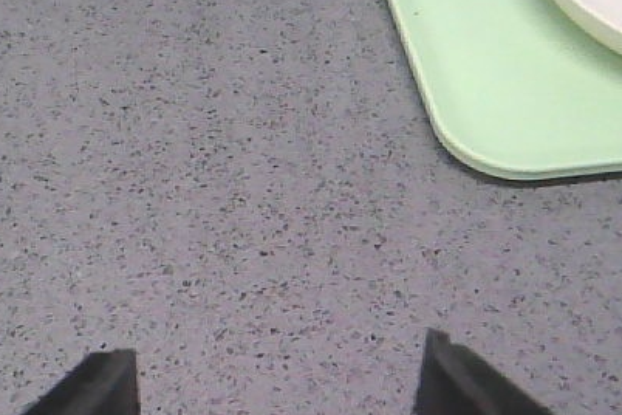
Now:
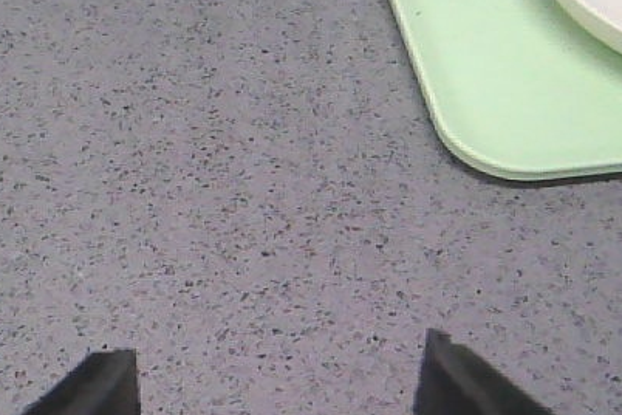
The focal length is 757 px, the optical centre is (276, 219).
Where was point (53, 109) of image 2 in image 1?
[51, 109]
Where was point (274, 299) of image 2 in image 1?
[272, 299]
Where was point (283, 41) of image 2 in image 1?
[282, 41]
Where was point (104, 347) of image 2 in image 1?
[103, 347]
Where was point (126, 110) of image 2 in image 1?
[124, 110]
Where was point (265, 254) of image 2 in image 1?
[263, 254]
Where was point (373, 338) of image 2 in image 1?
[371, 337]
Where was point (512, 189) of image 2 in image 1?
[510, 189]
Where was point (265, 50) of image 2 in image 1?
[263, 50]
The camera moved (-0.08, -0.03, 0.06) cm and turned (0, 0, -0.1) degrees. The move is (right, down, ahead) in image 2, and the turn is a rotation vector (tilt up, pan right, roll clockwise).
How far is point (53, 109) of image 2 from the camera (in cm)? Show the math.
In image 1: (51, 109)
Lens distortion: small
With the camera's turn undone = (51, 109) rotated by (0, 0, 0.1) degrees = (51, 109)
Disparity in x = 51 − 53 = -2 px, too small to triangulate
Depth ≈ 34.0 cm
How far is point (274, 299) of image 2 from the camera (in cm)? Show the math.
In image 1: (272, 299)
Lens distortion: small
With the camera's turn undone = (272, 299) rotated by (0, 0, 0.1) degrees = (272, 299)
Disparity in x = 272 − 274 = -2 px, too small to triangulate
Depth ≈ 28.0 cm
